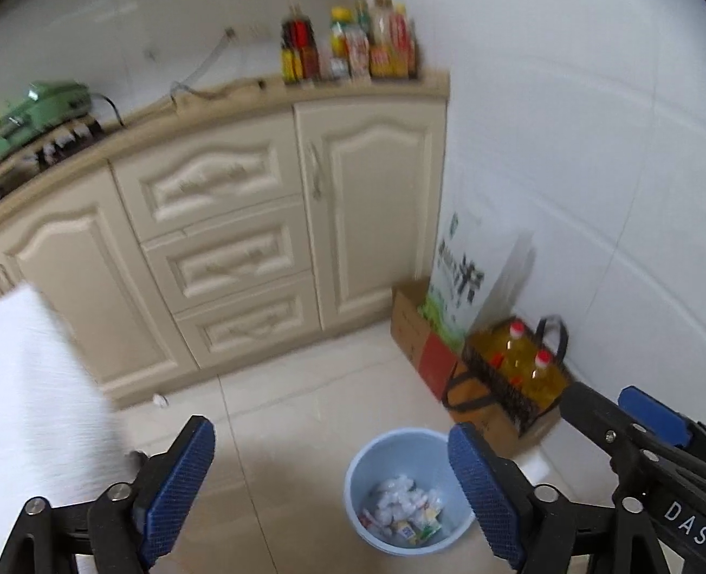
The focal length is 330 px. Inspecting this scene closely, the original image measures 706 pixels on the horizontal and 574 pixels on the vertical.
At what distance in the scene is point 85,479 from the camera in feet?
0.343

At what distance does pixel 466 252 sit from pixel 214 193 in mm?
563

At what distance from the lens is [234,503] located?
2.176 ft

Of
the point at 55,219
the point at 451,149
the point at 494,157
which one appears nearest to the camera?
the point at 55,219

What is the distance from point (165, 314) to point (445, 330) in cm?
71.1

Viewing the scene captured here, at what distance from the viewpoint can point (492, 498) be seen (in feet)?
0.237

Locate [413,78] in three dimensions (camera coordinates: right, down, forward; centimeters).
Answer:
(16.3, -54.7, 75.1)

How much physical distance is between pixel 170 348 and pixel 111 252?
33.2 cm

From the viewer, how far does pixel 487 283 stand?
0.685m

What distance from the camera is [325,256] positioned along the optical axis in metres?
0.888

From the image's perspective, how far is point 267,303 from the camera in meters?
0.890

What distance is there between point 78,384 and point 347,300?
88.3 cm

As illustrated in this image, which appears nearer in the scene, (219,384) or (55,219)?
(55,219)

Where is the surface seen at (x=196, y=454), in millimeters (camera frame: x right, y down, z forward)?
(-47, 50, 85)

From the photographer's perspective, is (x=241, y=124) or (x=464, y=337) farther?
(x=464, y=337)

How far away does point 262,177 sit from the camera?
694mm

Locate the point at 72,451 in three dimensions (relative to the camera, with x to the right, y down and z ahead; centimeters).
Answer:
(-14.3, 7.9, 11.3)

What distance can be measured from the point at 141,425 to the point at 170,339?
32.0cm

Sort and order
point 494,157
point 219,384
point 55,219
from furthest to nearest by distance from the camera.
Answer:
point 219,384 → point 494,157 → point 55,219

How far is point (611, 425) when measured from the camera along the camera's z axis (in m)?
0.097

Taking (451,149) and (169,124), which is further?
(451,149)

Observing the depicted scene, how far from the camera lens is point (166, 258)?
687mm

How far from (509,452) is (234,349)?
30.93 inches
